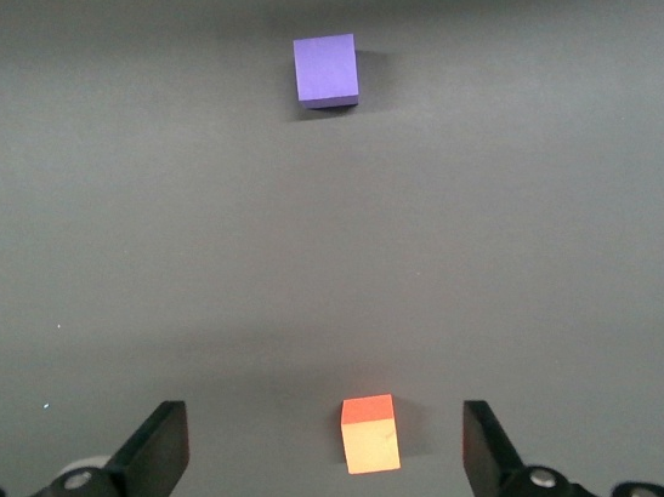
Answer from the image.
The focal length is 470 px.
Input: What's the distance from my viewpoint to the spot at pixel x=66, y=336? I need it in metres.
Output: 0.60 m from the camera.
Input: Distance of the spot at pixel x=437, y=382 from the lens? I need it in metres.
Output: Roughly 0.57 m from the viewpoint.
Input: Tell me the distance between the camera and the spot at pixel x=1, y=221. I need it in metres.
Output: Around 0.58 m.
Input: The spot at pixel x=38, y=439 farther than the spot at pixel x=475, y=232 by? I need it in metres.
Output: Something like 0.09 m.
